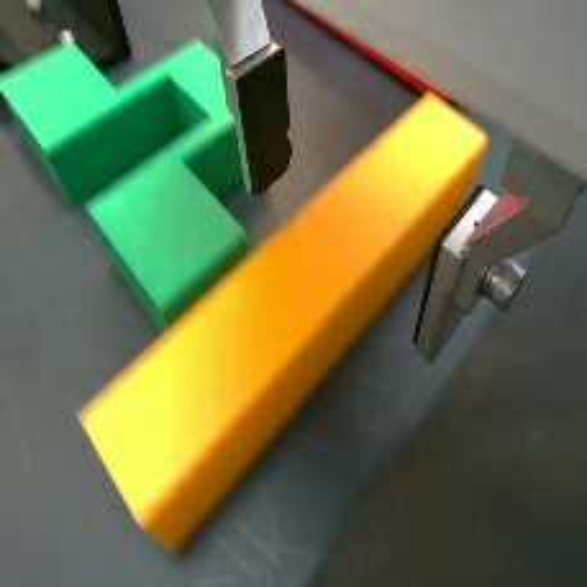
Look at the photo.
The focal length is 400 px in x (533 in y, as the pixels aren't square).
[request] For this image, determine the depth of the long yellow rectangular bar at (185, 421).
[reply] 5.2 inches.
